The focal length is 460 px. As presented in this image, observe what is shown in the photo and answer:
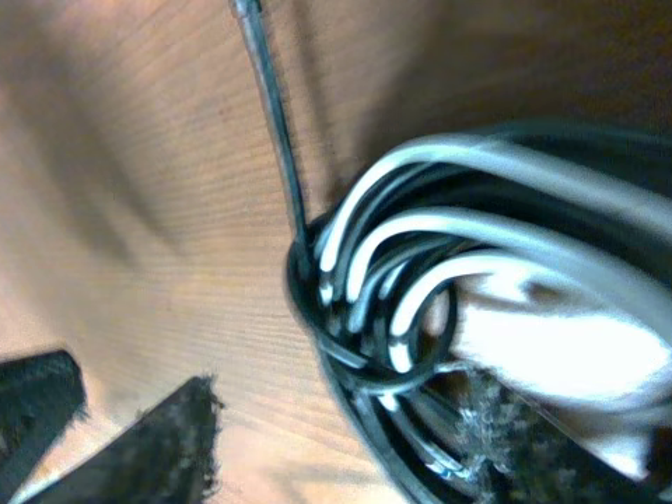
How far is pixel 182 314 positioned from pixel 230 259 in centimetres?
6.0

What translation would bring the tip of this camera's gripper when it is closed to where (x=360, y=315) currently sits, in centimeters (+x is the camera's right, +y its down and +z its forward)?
(0.8, -1.7, 2.7)

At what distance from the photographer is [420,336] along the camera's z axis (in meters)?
0.127

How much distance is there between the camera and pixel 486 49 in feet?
0.293

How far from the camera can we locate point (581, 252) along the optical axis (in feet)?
0.283

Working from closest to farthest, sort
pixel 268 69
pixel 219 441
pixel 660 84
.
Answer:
pixel 660 84 → pixel 268 69 → pixel 219 441

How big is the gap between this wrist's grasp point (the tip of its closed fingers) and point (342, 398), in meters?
0.049

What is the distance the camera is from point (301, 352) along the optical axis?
17.2 cm

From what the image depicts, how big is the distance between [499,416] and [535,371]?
0.048m

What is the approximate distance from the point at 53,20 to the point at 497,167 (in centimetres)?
17.3

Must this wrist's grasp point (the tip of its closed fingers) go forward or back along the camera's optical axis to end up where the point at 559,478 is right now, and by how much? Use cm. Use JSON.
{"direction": "back", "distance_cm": 3.7}

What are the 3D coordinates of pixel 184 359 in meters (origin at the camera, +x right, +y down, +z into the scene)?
(-0.079, 0.056, 0.236)

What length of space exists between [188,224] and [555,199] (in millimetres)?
134

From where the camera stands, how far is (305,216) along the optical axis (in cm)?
13.6

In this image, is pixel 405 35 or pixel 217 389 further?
pixel 217 389

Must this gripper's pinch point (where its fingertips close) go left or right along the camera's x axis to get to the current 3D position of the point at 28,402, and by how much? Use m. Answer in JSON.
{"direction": "left", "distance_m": 0.102}

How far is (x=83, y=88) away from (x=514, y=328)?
0.586 ft

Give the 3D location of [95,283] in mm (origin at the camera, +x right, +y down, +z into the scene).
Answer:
(-139, 18, 259)

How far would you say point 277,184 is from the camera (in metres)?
0.139

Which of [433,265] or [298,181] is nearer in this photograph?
[433,265]

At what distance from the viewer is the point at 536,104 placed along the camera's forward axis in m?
0.089

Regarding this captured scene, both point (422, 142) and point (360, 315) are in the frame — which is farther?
point (360, 315)

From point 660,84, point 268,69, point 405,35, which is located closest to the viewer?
point 660,84

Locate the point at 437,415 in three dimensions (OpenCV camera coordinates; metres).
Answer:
(0.030, 0.048, 0.135)

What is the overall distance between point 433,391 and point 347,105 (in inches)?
3.35

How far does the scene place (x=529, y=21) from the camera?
8.3cm

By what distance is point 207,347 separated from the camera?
0.215 m
